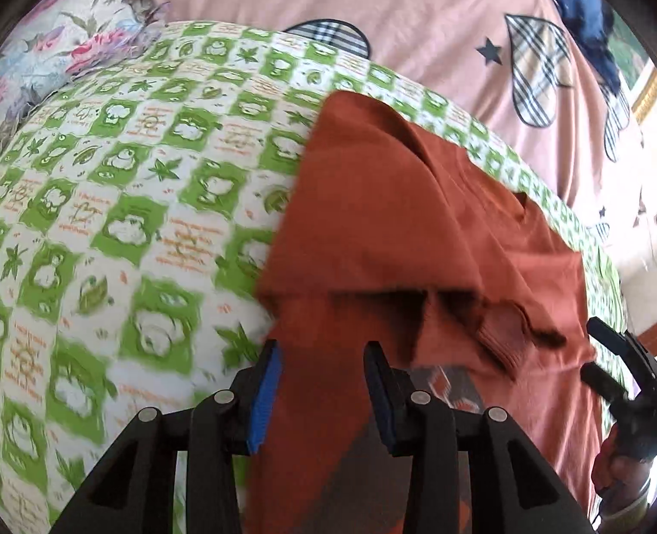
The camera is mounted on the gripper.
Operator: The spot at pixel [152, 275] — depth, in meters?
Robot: about 0.115 meters
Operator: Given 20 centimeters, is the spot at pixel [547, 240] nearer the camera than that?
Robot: no
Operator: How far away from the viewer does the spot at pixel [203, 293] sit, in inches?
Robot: about 4.8 inches
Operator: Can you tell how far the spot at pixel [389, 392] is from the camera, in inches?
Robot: about 3.2 inches
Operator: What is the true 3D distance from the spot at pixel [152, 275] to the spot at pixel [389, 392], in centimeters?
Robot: about 12.2 centimeters
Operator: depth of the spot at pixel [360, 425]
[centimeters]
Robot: about 11.1 centimeters
